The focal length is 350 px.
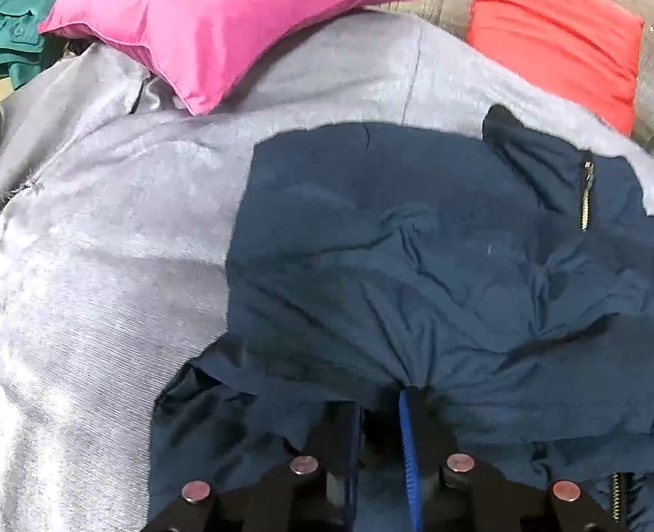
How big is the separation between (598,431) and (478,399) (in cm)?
6.3

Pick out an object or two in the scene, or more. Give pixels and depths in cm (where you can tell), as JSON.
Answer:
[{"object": "grey bed cover", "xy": [64, 260]}, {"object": "navy jacket", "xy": [461, 282], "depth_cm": 14.2}, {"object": "pink pillow", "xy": [217, 16]}]

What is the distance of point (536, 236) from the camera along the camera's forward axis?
0.164 metres

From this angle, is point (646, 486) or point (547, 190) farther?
point (547, 190)

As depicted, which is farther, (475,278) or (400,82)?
(400,82)

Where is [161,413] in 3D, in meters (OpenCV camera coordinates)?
(-0.077, 0.063, 0.135)

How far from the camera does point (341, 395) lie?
0.121m

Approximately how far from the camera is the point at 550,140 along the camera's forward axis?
0.214 m

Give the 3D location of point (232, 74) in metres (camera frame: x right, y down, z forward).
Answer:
(-0.086, -0.168, 0.263)

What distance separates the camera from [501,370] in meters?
0.122

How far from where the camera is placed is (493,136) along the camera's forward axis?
25.6cm

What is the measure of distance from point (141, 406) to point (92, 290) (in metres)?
0.087

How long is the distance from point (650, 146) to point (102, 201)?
1136mm

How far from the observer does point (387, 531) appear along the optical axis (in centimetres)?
10.3

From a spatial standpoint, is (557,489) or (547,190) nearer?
(557,489)

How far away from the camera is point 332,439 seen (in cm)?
8.6

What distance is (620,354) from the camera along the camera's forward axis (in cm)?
11.1

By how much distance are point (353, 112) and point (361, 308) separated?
0.252m
